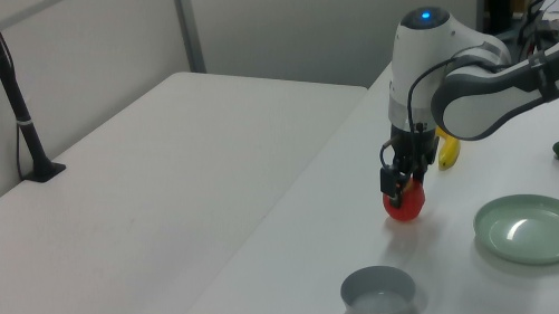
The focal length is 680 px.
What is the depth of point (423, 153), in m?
1.128
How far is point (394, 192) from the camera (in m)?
1.166
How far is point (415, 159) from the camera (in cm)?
117.0
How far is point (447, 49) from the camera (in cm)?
99.0
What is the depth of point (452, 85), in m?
0.930
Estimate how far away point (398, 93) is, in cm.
104.9
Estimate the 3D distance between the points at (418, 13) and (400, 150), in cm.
22.7
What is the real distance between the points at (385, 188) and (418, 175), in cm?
9.8
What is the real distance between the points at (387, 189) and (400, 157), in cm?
6.5
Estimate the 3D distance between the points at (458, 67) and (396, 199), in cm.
30.4
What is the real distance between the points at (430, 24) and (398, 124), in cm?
17.4
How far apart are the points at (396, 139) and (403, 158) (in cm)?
3.6
